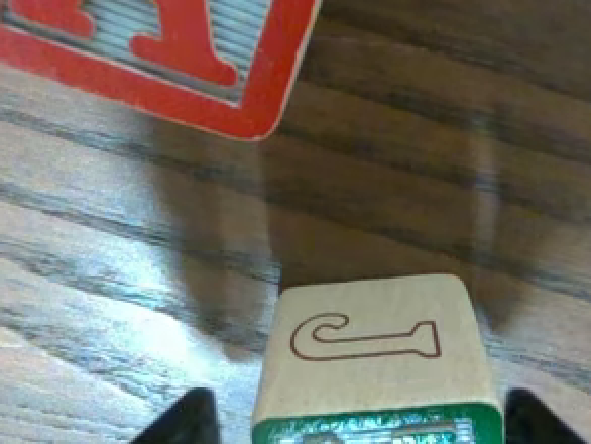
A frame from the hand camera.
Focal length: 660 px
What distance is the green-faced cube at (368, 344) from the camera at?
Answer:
0.086 m.
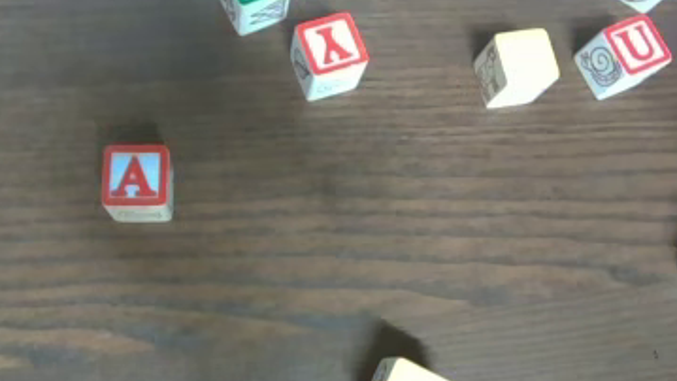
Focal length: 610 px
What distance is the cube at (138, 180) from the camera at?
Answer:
0.278 m.
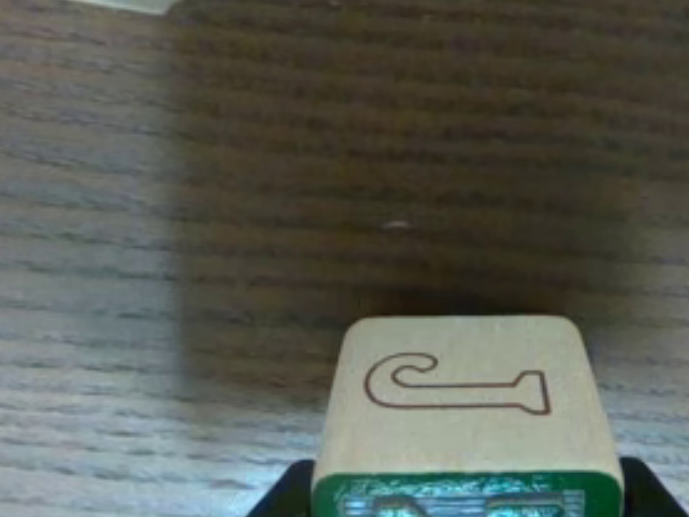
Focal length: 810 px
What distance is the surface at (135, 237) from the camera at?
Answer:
0.108 m.
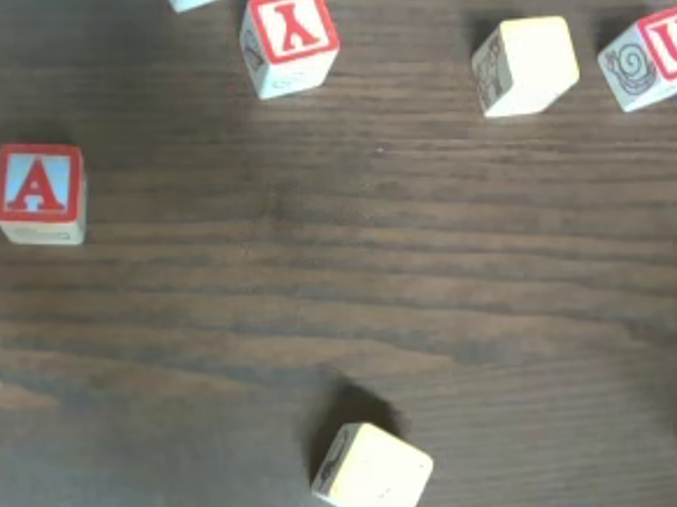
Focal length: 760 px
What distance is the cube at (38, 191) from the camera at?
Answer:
0.264 m.
